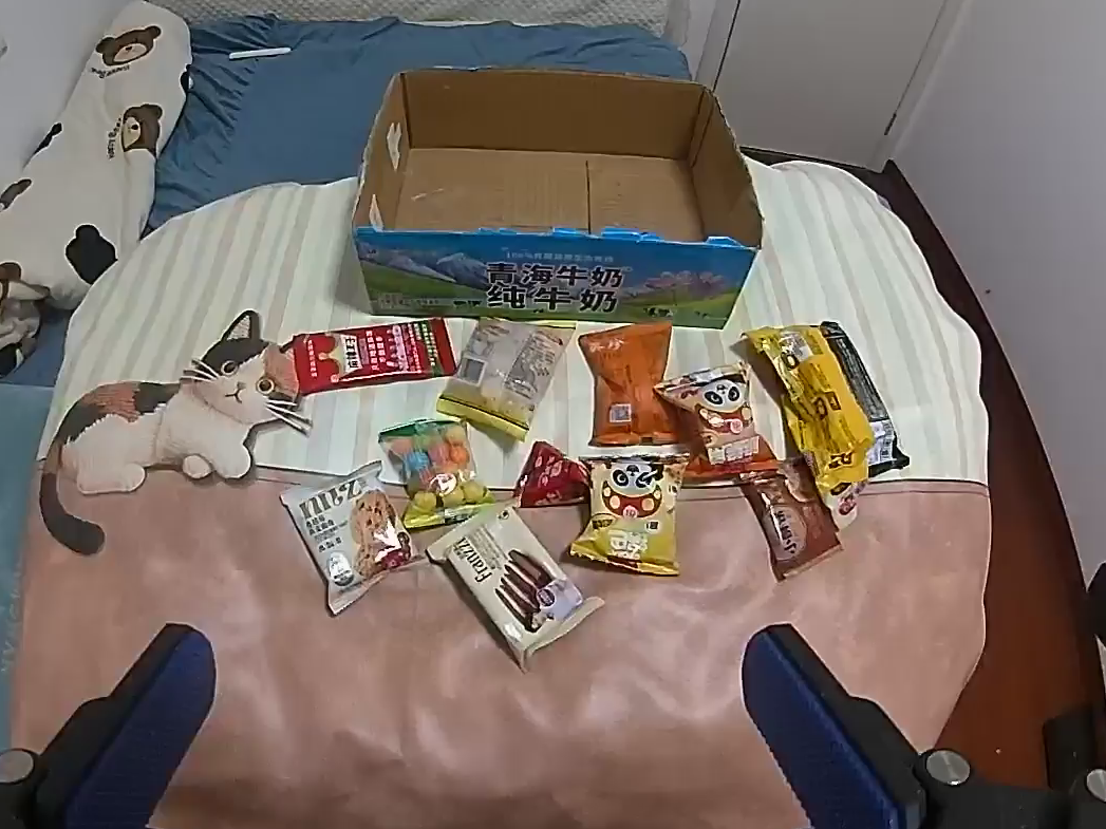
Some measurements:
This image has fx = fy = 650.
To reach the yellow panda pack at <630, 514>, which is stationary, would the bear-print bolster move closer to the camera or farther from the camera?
closer
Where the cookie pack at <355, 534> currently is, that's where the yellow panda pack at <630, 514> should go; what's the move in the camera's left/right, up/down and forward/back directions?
8.9 in to the left, 0.5 in down, 0.7 in back
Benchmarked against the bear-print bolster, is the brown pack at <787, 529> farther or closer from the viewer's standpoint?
closer
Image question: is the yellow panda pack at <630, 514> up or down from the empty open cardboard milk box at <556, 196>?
down
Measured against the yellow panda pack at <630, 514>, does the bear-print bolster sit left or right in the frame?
left
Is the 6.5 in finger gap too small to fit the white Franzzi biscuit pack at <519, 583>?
no
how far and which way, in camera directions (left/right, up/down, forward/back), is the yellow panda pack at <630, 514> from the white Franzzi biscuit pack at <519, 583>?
3.8 in to the right, 2.0 in up, 1.0 in forward
